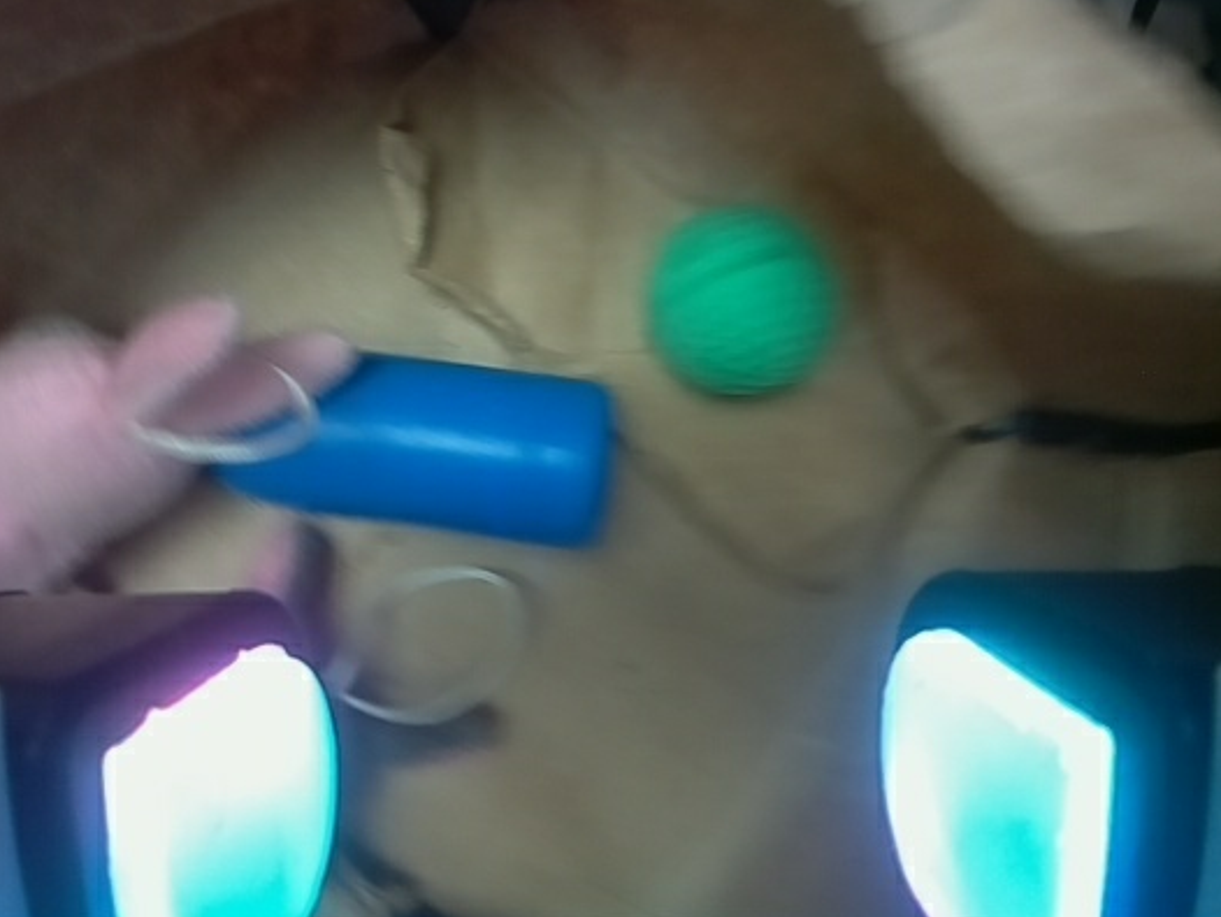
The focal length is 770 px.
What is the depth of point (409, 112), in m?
0.16
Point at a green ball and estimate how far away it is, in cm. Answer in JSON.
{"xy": [737, 300], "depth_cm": 13.9}
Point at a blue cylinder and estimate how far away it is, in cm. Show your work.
Position in the image: (435, 446)
Endpoints: (271, 421), (611, 470)
Size in the image = √((611 - 271)² + (470 - 421)²) = 344 px
Physical size ≈ 5.9 cm
Depth = focal length · physical size / size in the image = 770 · 5.9 / 344 = 13.2 cm
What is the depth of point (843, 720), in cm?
16.4
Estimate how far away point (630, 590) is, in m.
0.17
